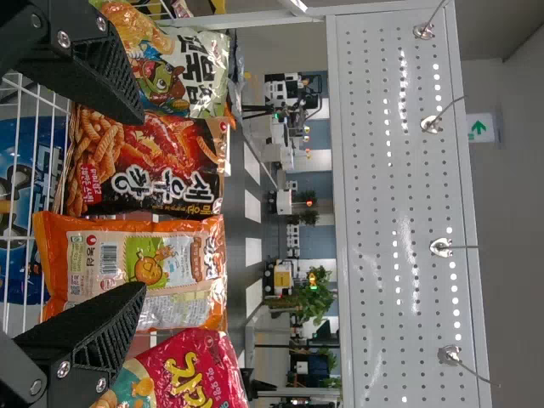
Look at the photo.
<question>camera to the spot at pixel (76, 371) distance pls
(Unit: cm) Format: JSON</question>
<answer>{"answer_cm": 10.2}</answer>
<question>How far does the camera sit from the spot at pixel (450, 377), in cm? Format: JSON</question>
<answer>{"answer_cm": 43.6}</answer>
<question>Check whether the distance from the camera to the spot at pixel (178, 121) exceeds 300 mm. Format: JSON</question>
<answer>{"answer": true}</answer>
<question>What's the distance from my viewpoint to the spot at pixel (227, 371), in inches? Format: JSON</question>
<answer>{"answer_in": 19.0}</answer>
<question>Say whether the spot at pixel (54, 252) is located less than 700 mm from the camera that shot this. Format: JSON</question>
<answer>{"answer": true}</answer>
